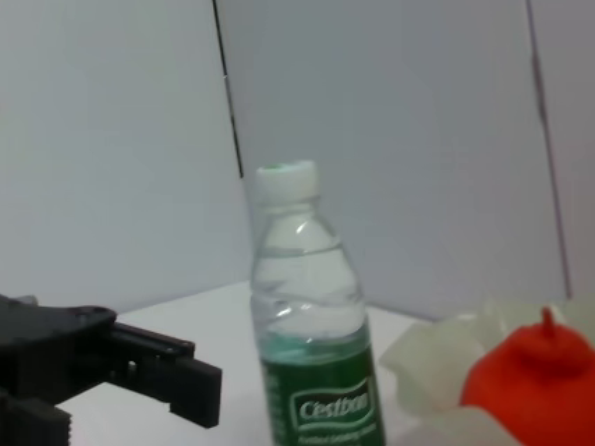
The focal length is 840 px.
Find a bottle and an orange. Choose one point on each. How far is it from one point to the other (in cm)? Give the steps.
Bottle: pixel (315, 331), depth ≈ 41.7 cm
Orange: pixel (541, 382), depth ≈ 42.6 cm
Offset in the image plane ≈ 11.7 cm
Depth offset = 42.6 - 41.7 = 0.9 cm
Total distance = sqrt(offset in the image plane^2 + depth offset^2) = sqrt(11.7^2 + 0.9^2) = 11.7 cm
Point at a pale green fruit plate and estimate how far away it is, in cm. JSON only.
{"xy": [442, 354], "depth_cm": 50.4}
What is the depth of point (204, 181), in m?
0.91
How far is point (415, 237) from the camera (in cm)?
70.4
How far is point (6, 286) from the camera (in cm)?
82.9
